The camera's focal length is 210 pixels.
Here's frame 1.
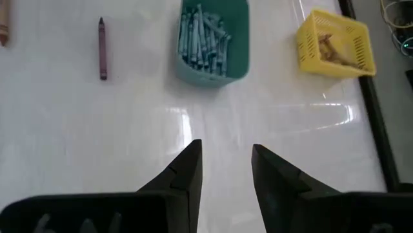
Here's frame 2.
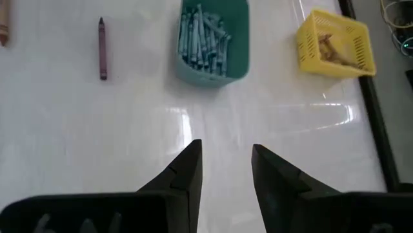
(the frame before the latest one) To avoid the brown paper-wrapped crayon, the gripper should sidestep right.
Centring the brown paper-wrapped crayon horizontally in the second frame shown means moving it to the right.
